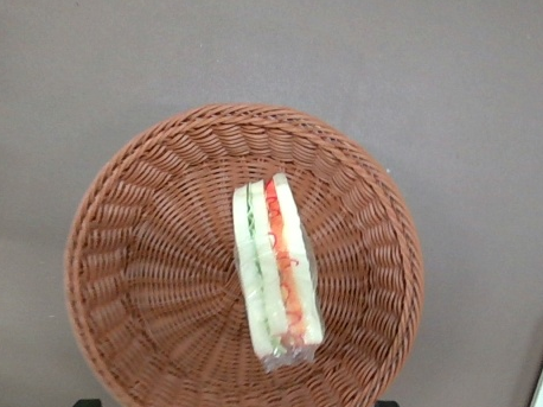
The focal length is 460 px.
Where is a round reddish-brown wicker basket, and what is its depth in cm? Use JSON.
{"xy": [155, 300], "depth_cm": 42.1}
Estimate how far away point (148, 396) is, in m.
0.407
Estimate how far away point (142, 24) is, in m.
0.390
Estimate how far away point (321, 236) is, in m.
0.402
